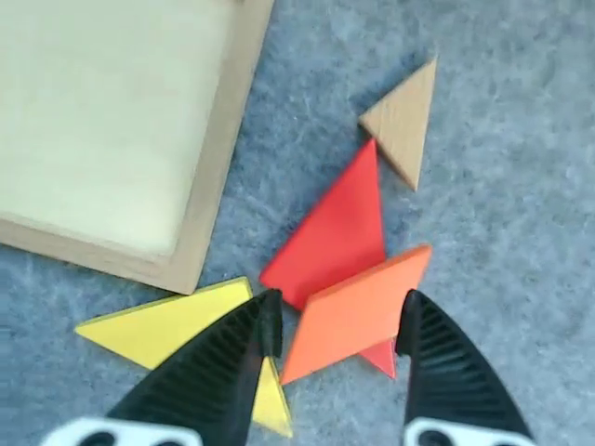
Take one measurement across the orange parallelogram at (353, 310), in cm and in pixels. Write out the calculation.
Physical size ~ 2.8 cm
Edge pixels: (340, 282), (372, 349)
Size in the image = sqrt((372 - 340)**2 + (349 - 282)**2) = 74 px
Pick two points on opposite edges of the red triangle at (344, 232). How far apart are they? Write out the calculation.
Physical size ~ 3.3 cm
Edge pixels: (314, 208), (381, 262)
Size in the image = sqrt((381 - 314)**2 + (262 - 208)**2) = 86 px
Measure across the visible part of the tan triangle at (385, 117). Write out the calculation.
Physical size ~ 2.4 cm
Edge pixels: (362, 113), (426, 124)
Size in the image = sqrt((426 - 362)**2 + (124 - 113)**2) = 65 px
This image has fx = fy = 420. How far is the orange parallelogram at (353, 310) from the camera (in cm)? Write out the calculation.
Depth = focal length * physical size / size in the image = 420 * 2.8 / 74 = 15.9 cm
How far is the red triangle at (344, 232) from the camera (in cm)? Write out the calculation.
Depth = focal length * physical size / size in the image = 420 * 3.3 / 86 = 16.1 cm
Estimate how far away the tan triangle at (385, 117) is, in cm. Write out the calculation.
Depth = focal length * physical size / size in the image = 420 * 2.4 / 65 = 15.5 cm
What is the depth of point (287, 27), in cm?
15.5
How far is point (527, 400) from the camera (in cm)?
18.3
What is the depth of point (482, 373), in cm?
9.0
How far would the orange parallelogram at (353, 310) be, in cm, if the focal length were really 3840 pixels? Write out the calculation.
Depth = focal length * physical size / size in the image = 3840 * 2.8 / 74 = 145.3 cm
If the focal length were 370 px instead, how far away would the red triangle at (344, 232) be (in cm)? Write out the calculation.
Depth = focal length * physical size / size in the image = 370 * 3.3 / 86 = 14.2 cm
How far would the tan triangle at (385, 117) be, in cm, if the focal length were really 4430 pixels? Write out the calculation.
Depth = focal length * physical size / size in the image = 4430 * 2.4 / 65 = 163.6 cm
